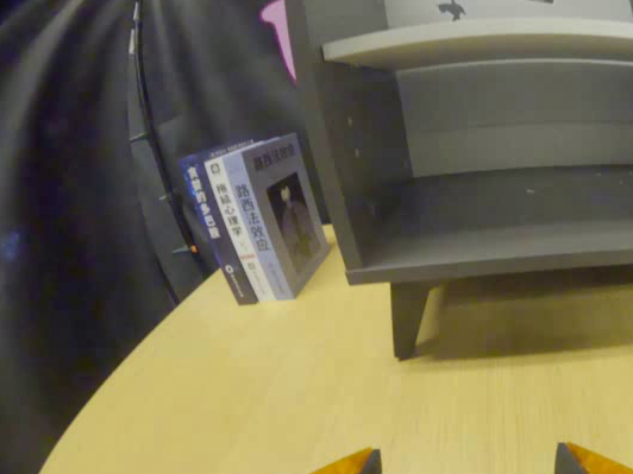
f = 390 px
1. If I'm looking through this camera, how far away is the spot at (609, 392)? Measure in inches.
About 8.7 inches.
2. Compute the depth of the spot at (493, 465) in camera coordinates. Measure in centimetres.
21.0 centimetres, roughly.
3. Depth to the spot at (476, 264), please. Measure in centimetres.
Roughly 26.8 centimetres.
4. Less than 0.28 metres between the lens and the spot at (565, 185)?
no
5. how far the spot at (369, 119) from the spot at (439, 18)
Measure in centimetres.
23.4 centimetres
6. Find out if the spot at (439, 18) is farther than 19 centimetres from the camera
yes
